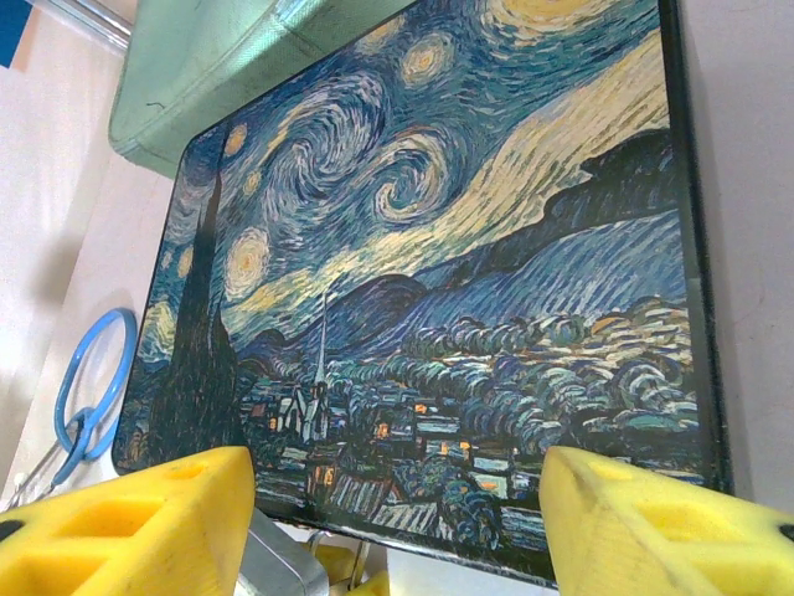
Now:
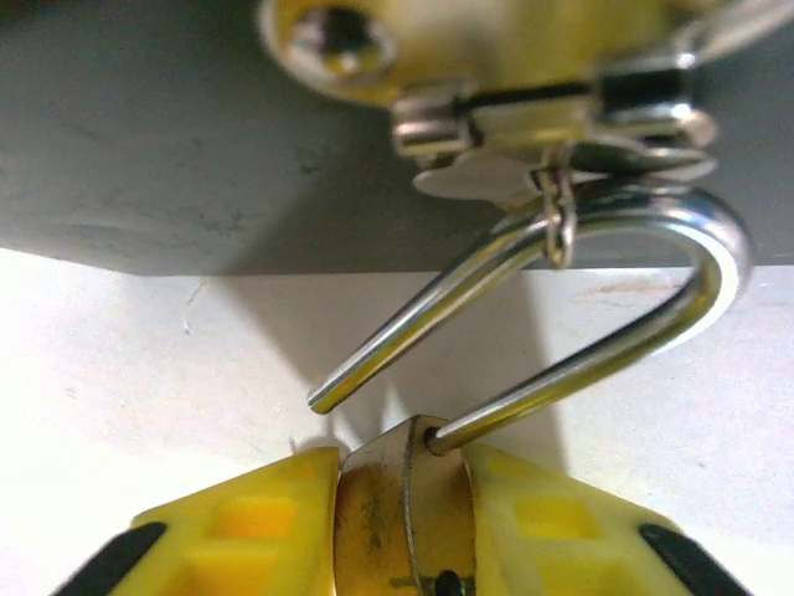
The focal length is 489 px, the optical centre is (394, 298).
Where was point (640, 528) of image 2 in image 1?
on the gripper
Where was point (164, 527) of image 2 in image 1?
on the gripper
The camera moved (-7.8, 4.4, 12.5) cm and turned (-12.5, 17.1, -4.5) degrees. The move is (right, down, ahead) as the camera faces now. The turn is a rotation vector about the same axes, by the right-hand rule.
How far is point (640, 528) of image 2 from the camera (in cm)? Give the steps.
In image 1: it moves with the camera, so can't triangulate
Depth ≈ 6.3 cm
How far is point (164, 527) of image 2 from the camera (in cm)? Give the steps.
In image 1: it moves with the camera, so can't triangulate
Depth ≈ 6.3 cm
